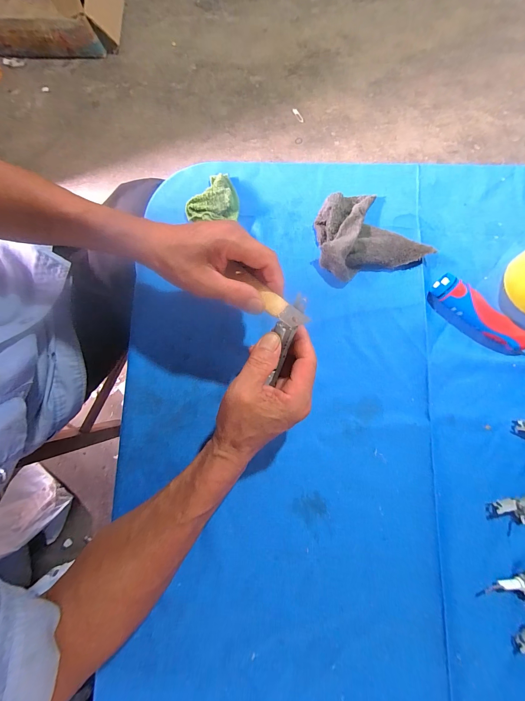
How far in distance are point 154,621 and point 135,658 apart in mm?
35

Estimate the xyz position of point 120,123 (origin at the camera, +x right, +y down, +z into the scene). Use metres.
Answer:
(-0.600, -0.963, 1.115)

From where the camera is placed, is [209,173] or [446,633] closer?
[446,633]

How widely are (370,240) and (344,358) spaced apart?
15.9 cm

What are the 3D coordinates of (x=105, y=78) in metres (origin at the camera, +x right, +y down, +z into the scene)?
(-0.699, -1.213, 1.159)

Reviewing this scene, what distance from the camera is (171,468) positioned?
1.118 feet

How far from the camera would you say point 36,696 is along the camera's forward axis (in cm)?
23.4

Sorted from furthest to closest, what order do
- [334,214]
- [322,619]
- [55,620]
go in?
[334,214], [322,619], [55,620]

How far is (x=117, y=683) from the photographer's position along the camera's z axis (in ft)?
1.006

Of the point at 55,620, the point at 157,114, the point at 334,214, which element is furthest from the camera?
the point at 157,114

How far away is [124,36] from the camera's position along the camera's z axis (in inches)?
46.72

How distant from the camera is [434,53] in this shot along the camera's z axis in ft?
3.908

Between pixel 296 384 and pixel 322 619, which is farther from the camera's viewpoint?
pixel 322 619

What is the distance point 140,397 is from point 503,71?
1.903 metres

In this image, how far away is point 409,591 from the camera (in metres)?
0.332

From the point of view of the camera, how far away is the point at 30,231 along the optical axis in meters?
0.285

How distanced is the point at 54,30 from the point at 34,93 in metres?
0.259

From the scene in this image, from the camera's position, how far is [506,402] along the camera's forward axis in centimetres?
36.3

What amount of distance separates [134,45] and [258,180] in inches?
59.72

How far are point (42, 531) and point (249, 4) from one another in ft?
7.297

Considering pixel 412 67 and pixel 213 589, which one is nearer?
pixel 213 589

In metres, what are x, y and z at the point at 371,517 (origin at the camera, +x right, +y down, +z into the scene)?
(0.119, 0.179, 0.338)

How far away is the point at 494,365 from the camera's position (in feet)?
1.196
